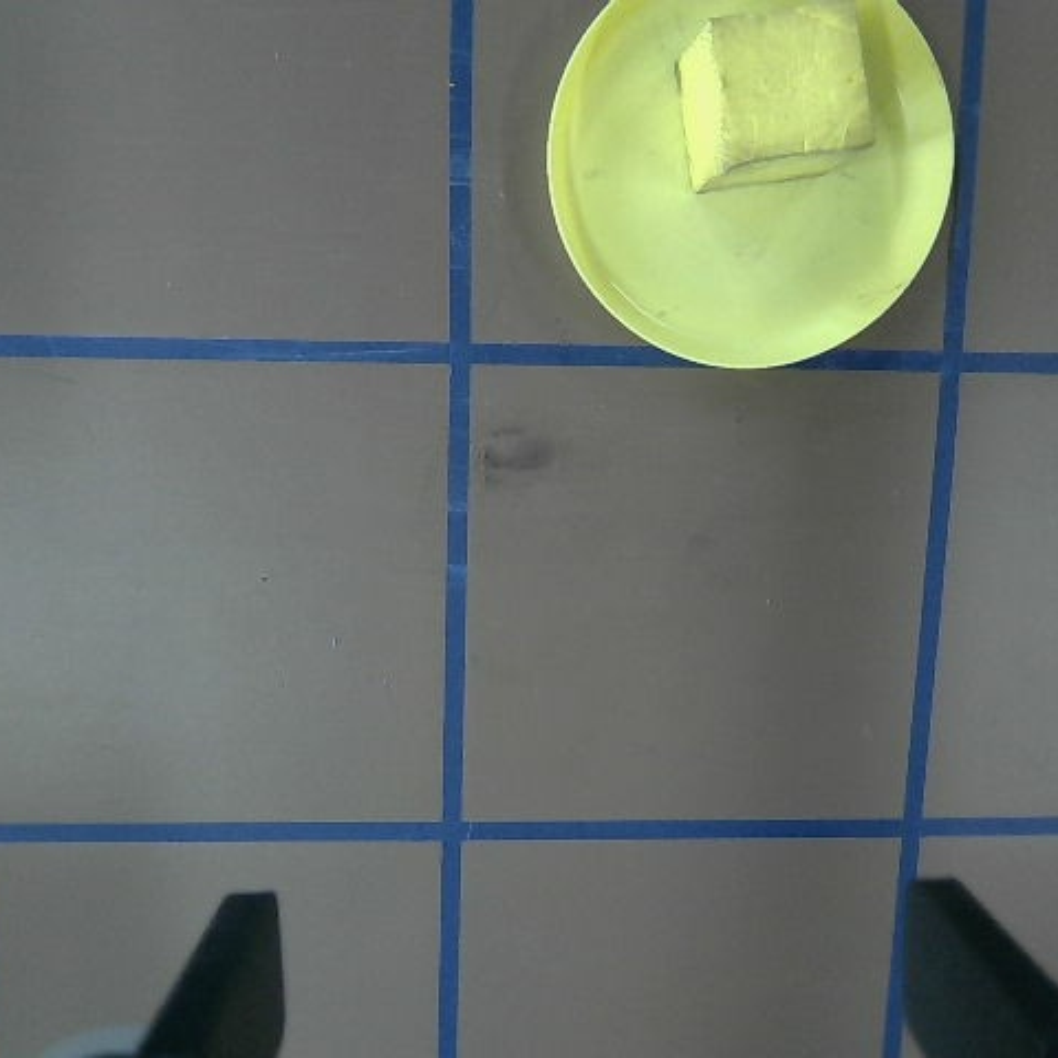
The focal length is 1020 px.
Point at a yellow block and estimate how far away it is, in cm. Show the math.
Pixel: (776, 95)
Opposite edges: (681, 108), (866, 80)
Span in pixels = √((866 − 681)² + (108 − 80)²) = 187 px
Real span ≈ 8.0 cm
Depth = focal length × real span / span in pixels = 1020 × 8.0 / 187 = 43.6 cm
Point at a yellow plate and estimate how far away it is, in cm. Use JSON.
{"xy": [679, 276], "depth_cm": 47.9}
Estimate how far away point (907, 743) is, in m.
0.527
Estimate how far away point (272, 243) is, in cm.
47.2
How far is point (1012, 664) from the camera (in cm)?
52.4
